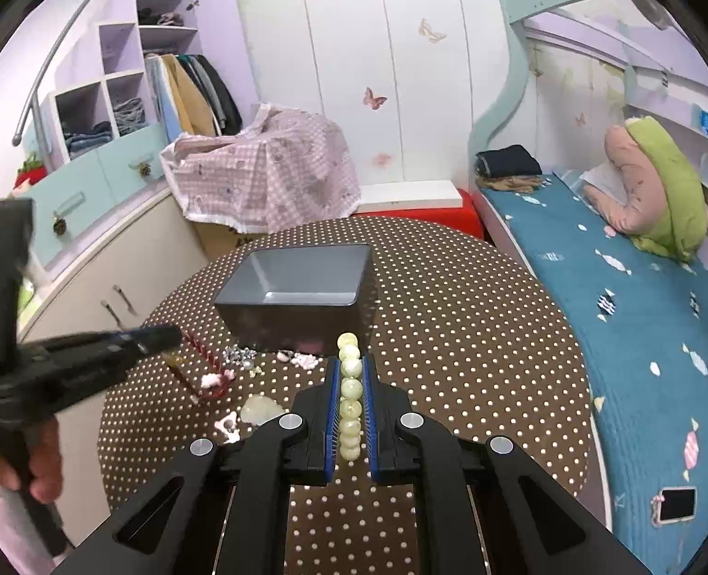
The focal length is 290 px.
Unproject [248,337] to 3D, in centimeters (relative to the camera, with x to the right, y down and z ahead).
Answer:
(-10.9, 5.1, 28.0)

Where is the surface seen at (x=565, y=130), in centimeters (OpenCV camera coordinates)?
(126.1, -94.8, 116.0)

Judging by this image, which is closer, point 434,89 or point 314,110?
point 434,89

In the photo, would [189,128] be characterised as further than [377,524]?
Yes

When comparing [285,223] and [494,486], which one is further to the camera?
[285,223]

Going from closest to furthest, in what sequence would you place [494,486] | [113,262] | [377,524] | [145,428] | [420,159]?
[494,486]
[377,524]
[145,428]
[113,262]
[420,159]

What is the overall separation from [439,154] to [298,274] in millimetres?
1459

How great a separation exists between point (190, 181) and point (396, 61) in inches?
46.18

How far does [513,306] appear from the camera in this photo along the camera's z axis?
285 millimetres

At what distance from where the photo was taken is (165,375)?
0.278 metres

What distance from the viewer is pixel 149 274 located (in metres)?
0.832

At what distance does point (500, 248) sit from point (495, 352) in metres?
1.032

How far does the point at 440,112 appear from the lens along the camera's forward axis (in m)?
1.305

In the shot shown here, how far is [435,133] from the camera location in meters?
1.388

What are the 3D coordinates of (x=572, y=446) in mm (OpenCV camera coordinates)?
(175, 124, 152)

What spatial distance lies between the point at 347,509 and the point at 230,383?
17.1cm

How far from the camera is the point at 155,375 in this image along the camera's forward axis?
0.279 meters

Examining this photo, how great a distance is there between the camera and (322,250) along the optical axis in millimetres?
311

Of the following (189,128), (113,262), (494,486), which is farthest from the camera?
(189,128)

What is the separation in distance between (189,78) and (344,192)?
99.4 centimetres

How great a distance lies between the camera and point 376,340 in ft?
0.924

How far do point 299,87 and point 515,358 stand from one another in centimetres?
163.5

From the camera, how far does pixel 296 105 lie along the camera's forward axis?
1348 mm
